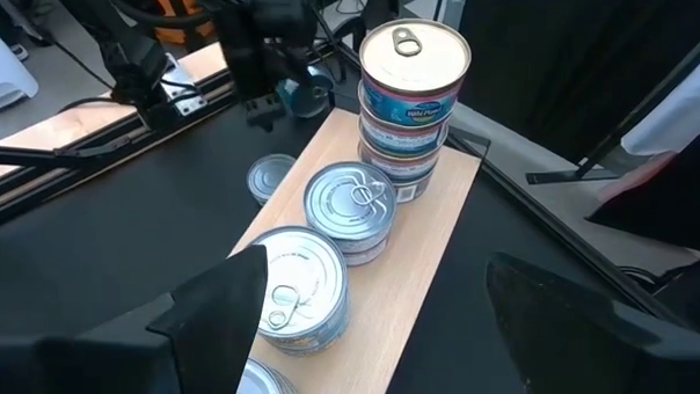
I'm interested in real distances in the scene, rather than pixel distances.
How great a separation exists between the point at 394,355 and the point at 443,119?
0.688 ft

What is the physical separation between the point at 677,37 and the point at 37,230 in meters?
1.58

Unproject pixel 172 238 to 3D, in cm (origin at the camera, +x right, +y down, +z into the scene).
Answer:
(-27.1, 6.3, 56.3)

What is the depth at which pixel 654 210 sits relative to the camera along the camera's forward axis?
1.24m

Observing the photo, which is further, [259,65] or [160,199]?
[160,199]

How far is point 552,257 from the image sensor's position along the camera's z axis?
1.724ft

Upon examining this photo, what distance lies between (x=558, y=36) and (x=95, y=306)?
1488mm

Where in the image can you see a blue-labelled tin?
[307, 94]

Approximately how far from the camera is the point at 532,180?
62.49 inches

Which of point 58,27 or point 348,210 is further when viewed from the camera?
point 58,27

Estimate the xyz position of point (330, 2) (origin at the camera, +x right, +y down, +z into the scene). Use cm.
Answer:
(-12.1, -121.9, 233.8)

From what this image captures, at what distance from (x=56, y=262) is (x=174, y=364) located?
0.64 m

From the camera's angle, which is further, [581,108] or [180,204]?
[581,108]

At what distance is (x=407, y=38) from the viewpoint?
0.31 meters

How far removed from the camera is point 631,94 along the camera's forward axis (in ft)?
4.07

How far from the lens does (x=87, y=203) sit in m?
0.60

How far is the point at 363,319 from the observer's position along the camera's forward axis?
349 mm

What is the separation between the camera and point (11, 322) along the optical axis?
1.638ft
